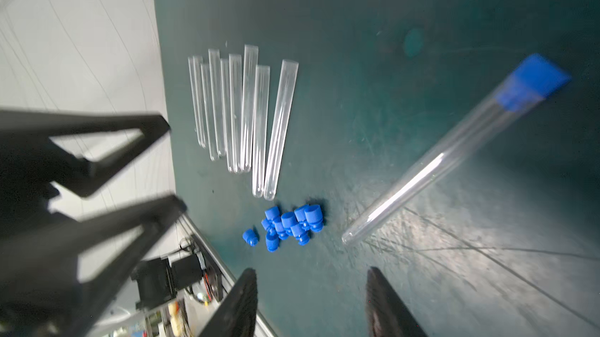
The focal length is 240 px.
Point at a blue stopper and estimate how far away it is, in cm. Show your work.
Position in the image: (537, 77)
Edges: (517, 67), (541, 98)
Apparent span = √((541 - 517)² + (98 - 67)²) = 39 px
Physical span ≈ 1.6 cm
Depth = focal length × physical span / apparent span = 240 × 1.6 / 39 = 9.8 cm
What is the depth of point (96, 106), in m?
0.631
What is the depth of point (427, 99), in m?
0.145
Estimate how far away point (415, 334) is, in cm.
6.4
